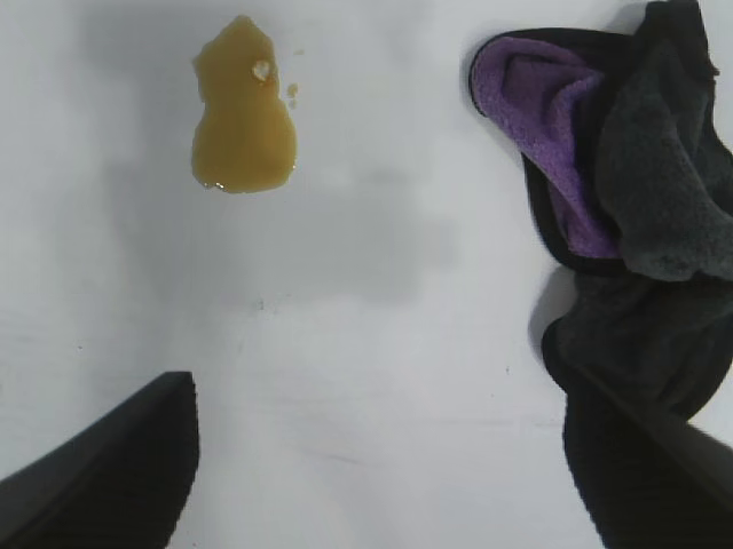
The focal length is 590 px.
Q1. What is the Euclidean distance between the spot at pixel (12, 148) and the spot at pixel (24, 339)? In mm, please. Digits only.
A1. 99

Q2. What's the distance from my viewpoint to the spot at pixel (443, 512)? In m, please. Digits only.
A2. 0.266

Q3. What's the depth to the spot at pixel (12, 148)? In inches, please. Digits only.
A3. 11.9

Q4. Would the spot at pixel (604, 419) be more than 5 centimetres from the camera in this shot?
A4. yes

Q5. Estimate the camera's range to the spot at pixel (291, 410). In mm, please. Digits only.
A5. 279

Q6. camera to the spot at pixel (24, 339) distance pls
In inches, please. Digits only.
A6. 12.1

